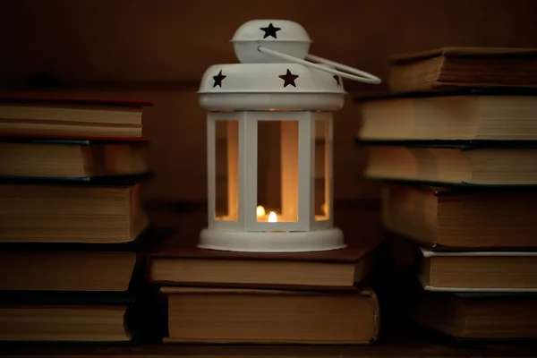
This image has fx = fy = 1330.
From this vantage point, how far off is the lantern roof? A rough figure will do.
About 1.2 metres
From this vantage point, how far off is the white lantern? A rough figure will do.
About 1.2 metres
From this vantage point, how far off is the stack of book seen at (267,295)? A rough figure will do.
About 1.2 metres
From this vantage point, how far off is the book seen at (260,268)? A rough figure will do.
About 1.2 metres
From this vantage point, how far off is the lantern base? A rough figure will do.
About 1.2 metres
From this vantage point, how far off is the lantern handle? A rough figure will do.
About 1.2 metres
